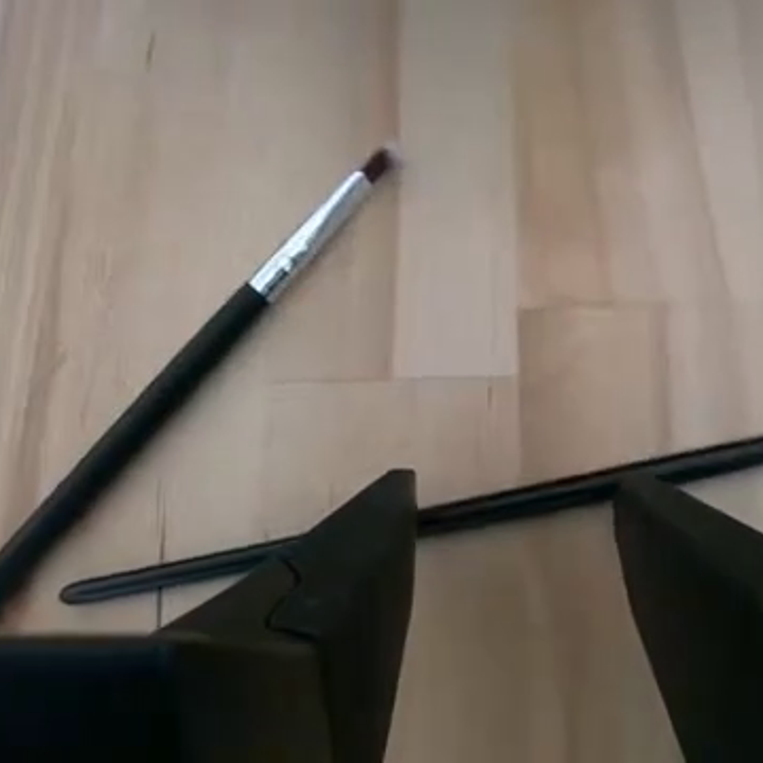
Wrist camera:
left/right shift for the silver ferrule ... Left: 3.9 cm.
left/right shift for the thin paintbrush @ column 552, row 497 ... Right: 0.6 cm.
the silver ferrule depth from viewpoint ... 13.4 cm.
the thin paintbrush @ column 552, row 497 depth along approach from fingertips ... 0.6 cm.
